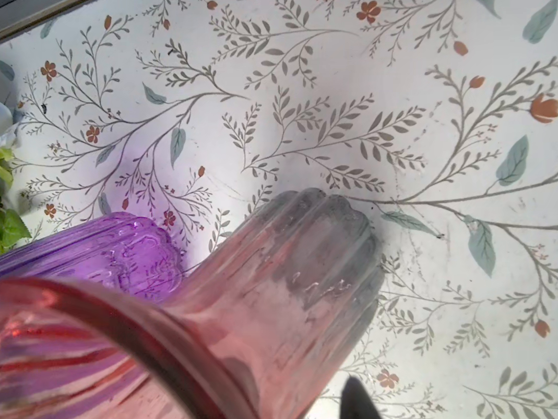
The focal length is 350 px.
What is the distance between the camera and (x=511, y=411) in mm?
236

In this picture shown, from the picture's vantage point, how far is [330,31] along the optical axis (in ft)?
0.817

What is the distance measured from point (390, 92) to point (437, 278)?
12.6 centimetres

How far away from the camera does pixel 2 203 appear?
0.378 metres

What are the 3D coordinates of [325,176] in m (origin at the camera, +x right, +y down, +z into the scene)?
(0.035, -0.023, 0.262)

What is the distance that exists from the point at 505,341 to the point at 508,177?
10.3cm

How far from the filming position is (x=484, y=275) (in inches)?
9.17

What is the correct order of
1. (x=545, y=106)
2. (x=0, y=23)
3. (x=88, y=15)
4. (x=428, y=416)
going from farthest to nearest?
(x=0, y=23)
(x=88, y=15)
(x=428, y=416)
(x=545, y=106)

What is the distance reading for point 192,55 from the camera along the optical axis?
288mm

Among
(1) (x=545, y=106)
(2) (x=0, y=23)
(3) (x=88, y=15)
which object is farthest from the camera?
(2) (x=0, y=23)

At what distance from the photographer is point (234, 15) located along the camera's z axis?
27.2 cm

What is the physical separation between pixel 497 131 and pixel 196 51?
0.758 feet

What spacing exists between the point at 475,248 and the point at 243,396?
0.716ft

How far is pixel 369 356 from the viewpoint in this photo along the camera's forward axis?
265 millimetres

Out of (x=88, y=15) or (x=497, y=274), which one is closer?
(x=497, y=274)

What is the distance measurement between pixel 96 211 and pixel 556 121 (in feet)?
1.217

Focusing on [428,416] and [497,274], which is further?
[428,416]

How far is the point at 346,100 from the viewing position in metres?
0.251

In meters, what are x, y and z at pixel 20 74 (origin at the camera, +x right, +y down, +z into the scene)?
(-0.255, -0.125, 0.353)

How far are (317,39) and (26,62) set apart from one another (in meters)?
0.291

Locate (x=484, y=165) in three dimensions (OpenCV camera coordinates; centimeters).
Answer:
(13.6, -2.7, 22.6)

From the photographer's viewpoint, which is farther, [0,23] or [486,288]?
[0,23]

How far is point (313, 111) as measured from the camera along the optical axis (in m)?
0.260
